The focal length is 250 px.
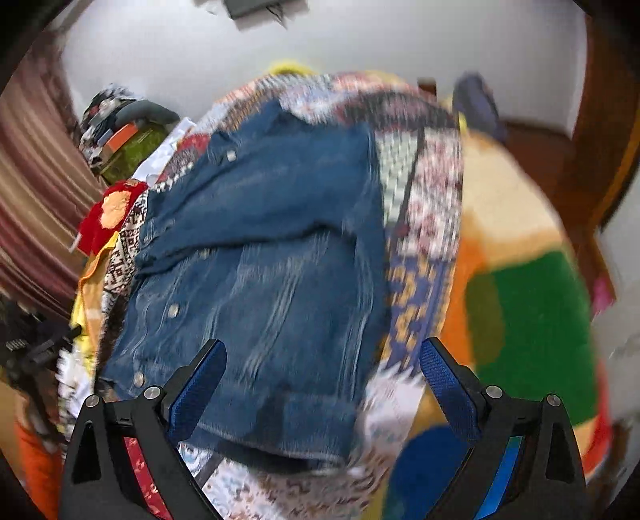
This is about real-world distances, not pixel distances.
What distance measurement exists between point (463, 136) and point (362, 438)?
1.422 ft

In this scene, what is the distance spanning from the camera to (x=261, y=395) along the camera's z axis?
5.53 inches

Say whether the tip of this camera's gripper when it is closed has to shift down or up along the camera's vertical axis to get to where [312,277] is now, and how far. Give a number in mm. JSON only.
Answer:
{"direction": "up", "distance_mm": 29}

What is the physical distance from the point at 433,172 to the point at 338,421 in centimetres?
30.4

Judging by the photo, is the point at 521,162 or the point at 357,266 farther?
the point at 521,162

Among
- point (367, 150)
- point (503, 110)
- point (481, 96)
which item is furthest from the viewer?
point (503, 110)

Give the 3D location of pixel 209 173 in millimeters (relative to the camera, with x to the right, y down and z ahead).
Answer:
(-200, -169, 375)

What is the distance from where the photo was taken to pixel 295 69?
1100 mm

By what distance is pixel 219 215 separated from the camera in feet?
1.086

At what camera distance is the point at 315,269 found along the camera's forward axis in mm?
241

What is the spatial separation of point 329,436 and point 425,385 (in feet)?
0.265

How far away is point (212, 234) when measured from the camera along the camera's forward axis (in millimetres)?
321

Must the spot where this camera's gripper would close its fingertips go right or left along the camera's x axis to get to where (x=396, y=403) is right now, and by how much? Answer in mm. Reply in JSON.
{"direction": "right", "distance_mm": 51}

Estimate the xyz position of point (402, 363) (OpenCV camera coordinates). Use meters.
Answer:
(0.061, 0.073, 0.175)

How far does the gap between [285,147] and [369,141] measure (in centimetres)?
12.4

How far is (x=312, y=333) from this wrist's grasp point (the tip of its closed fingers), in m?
0.060

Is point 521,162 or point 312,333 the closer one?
point 312,333

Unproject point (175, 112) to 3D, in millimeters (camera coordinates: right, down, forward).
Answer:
(-1084, -1152, 1279)

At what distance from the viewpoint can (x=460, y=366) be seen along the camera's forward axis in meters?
0.080

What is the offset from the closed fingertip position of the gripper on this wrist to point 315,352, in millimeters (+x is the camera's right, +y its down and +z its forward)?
(-7, 22, 39)

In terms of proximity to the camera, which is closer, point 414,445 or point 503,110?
point 414,445

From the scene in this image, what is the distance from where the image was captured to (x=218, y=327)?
0.695 feet

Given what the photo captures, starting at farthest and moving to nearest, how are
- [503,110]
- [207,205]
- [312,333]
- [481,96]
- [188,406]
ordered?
[503,110]
[481,96]
[207,205]
[312,333]
[188,406]

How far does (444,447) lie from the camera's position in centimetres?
11.7

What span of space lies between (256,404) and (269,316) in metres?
0.090

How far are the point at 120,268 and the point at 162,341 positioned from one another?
0.344 metres

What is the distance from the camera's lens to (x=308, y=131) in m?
0.359
